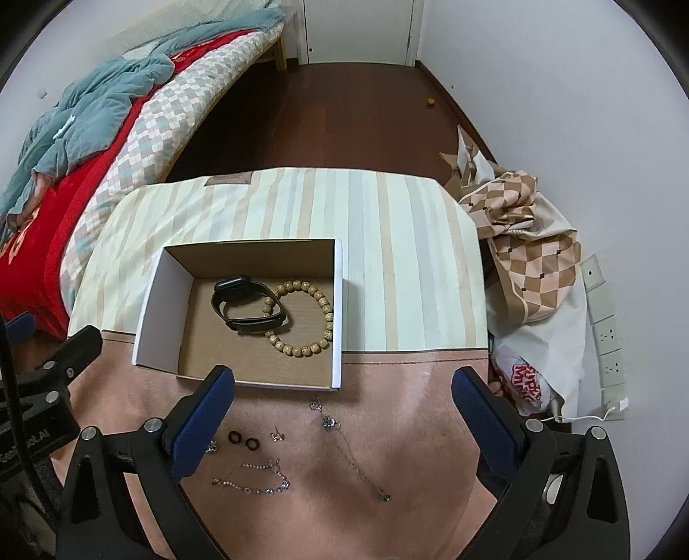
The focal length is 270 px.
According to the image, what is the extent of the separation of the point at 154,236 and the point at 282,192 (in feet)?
0.635

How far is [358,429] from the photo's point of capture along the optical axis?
0.722 feet

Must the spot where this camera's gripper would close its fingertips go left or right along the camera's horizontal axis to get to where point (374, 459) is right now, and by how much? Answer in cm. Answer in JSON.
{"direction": "right", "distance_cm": 2.8}

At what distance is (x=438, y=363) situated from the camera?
24.3 centimetres

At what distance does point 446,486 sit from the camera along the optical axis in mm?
193

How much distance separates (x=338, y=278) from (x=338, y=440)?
14.6cm

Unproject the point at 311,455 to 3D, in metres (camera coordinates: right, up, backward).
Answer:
(-0.029, -0.150, -0.210)

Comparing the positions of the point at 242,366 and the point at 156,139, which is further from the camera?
the point at 156,139

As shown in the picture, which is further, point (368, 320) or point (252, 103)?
point (252, 103)

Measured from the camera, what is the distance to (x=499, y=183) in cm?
56.8

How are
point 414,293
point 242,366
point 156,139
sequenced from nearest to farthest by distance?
point 242,366 < point 414,293 < point 156,139

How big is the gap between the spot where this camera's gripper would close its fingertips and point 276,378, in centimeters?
13.3

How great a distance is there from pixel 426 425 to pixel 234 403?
0.186 meters

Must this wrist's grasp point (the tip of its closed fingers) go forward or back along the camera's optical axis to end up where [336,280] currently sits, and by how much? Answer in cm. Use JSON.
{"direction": "forward", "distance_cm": 7.0}

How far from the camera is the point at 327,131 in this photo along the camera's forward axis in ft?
3.557

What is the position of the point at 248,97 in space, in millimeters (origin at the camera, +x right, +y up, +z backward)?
(-607, 1254, -1282)

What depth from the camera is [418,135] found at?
108.8cm

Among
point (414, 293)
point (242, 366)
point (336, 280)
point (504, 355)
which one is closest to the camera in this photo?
point (336, 280)

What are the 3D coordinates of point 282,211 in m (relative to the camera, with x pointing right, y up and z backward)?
(-0.075, 0.100, -0.314)

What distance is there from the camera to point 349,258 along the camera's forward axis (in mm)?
289

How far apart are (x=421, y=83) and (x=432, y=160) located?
0.991 metres

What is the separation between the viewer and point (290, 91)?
1.288 metres

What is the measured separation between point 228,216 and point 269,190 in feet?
0.212

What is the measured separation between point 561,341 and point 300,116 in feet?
4.751

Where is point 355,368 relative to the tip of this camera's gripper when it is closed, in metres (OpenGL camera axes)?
(0.011, -0.035, -0.114)

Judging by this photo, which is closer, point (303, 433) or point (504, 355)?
point (303, 433)

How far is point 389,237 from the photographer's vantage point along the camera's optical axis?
11.74 inches
